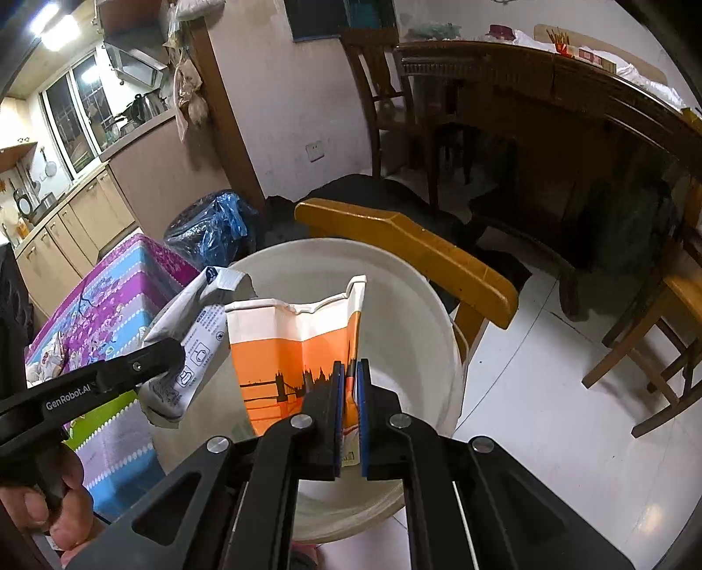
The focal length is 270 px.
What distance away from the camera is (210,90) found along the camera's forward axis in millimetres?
691

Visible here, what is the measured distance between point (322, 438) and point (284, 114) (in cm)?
124.3

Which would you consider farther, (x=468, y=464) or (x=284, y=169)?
(x=284, y=169)

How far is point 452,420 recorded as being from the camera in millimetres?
129

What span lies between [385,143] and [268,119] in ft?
2.249

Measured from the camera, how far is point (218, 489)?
0.049 meters

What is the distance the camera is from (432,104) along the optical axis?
3.710ft

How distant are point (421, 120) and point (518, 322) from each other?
1097 millimetres

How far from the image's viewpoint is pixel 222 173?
1163mm

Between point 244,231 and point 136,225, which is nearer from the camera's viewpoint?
point 244,231

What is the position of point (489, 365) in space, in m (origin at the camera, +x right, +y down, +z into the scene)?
(0.394, 0.185, 0.685)

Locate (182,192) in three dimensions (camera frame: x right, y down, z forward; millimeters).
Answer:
(-836, -531, 1065)

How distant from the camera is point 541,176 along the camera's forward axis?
0.658 metres

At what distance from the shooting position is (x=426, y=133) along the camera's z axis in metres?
0.957

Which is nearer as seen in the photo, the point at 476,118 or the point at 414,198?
the point at 476,118

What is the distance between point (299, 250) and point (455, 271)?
14.2cm

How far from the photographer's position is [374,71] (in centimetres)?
100.9
